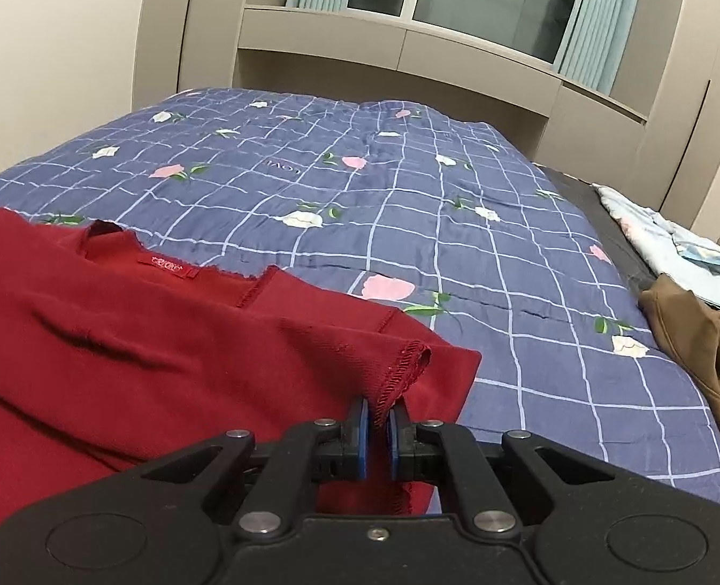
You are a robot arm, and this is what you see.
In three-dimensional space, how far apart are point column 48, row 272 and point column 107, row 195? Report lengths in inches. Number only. 7.5
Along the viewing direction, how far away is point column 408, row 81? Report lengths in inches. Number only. 59.1
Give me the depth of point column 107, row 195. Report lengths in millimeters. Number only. 388
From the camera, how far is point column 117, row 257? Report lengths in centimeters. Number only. 28.7
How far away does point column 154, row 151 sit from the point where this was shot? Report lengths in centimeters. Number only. 52.9
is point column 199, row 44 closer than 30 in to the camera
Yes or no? no
